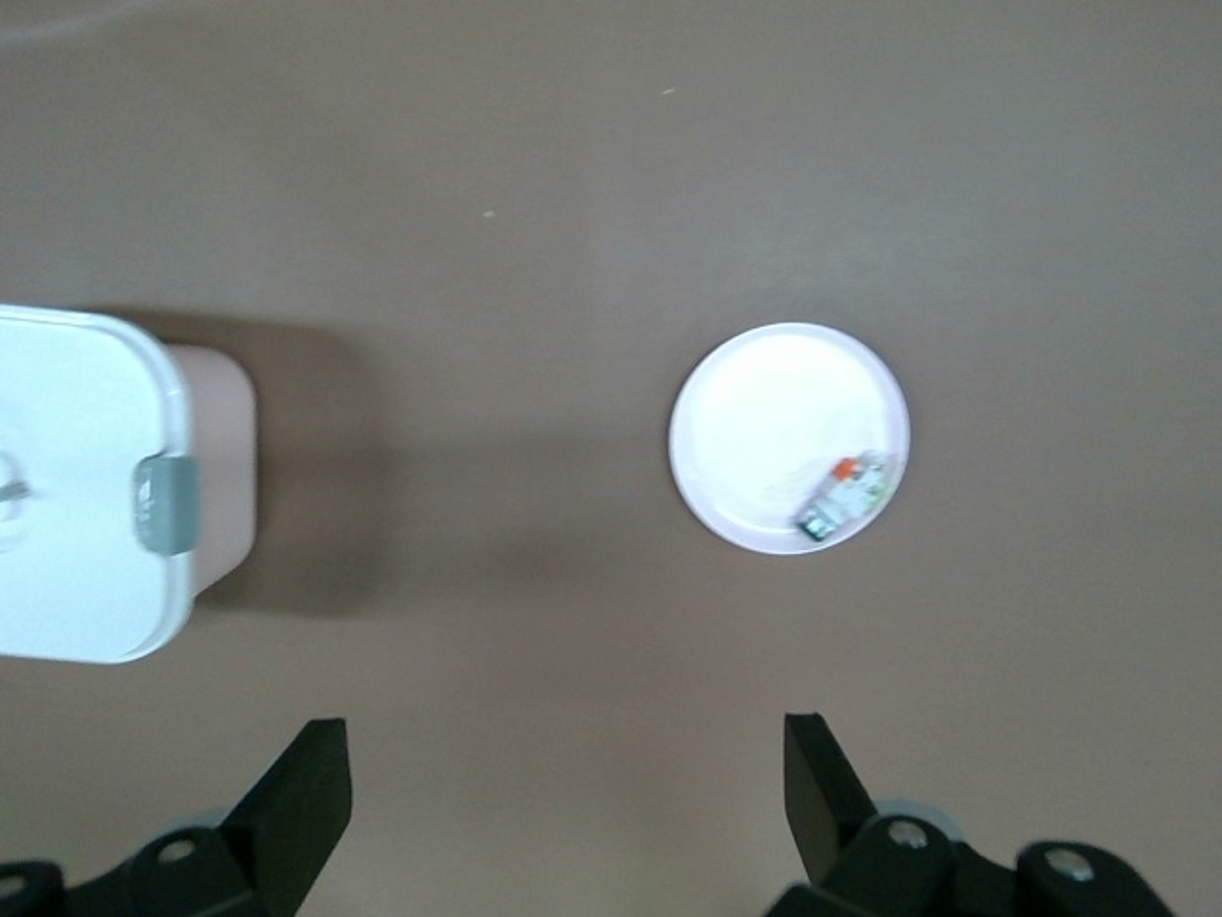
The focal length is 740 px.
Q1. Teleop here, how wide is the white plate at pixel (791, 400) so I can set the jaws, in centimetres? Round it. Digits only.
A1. 19

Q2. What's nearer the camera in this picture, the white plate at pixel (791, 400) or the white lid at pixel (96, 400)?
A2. white lid

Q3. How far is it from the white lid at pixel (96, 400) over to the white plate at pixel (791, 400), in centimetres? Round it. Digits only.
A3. 49

